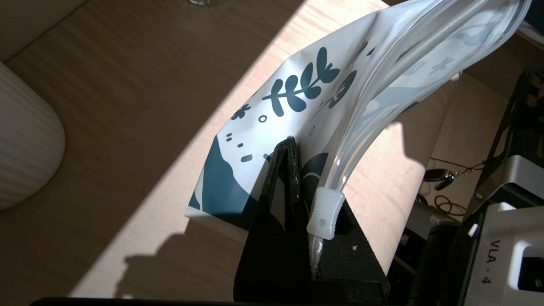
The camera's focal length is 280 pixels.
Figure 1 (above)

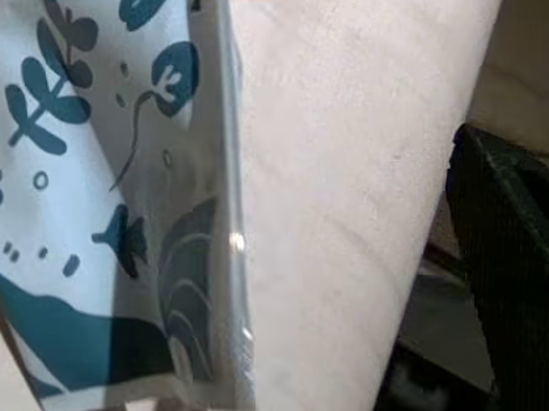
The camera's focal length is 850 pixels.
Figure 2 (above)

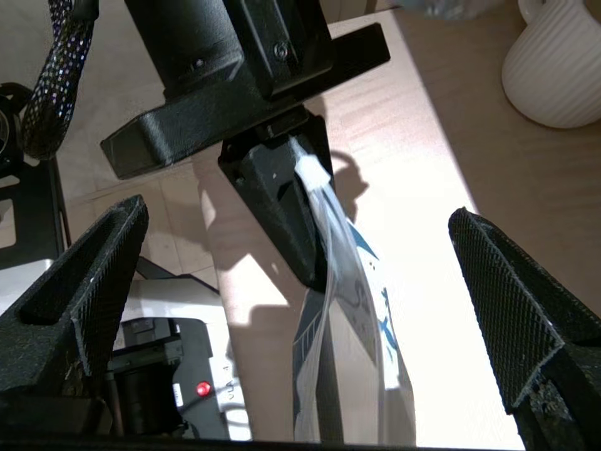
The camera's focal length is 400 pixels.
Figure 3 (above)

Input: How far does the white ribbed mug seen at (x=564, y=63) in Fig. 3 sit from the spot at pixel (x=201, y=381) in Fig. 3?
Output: The estimated distance from the white ribbed mug seen at (x=564, y=63) in Fig. 3 to the spot at pixel (x=201, y=381) in Fig. 3 is 0.757 m.
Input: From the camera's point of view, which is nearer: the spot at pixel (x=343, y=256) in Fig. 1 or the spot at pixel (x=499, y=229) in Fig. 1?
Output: When the spot at pixel (x=343, y=256) in Fig. 1 and the spot at pixel (x=499, y=229) in Fig. 1 are compared by distance to the camera, the closer is the spot at pixel (x=343, y=256) in Fig. 1.
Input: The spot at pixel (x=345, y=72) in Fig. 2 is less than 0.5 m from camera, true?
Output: Yep
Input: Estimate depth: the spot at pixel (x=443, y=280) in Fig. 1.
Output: The photo places the spot at pixel (x=443, y=280) in Fig. 1 at a depth of 0.419 m.
